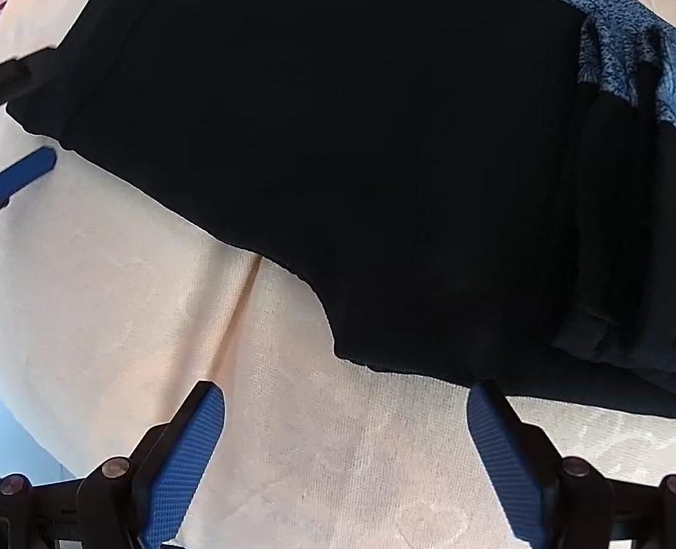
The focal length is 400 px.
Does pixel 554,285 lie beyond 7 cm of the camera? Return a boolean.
True

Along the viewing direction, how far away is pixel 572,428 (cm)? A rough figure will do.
13

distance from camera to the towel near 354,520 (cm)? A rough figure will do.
15

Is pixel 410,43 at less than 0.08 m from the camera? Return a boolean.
False

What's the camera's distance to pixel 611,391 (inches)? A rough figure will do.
5

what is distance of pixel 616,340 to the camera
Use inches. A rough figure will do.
4

